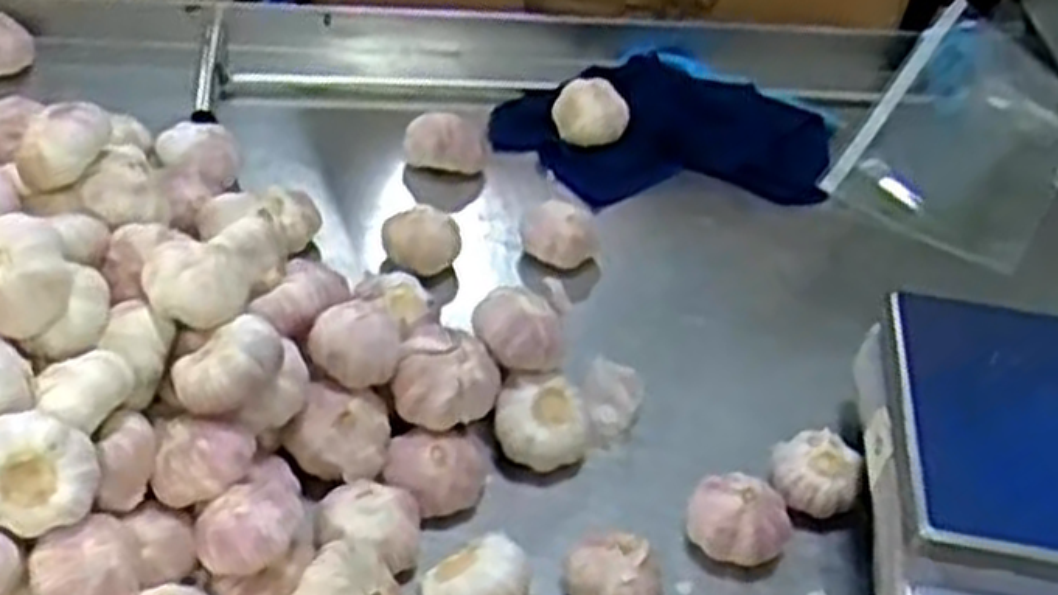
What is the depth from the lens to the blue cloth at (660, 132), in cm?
103.8
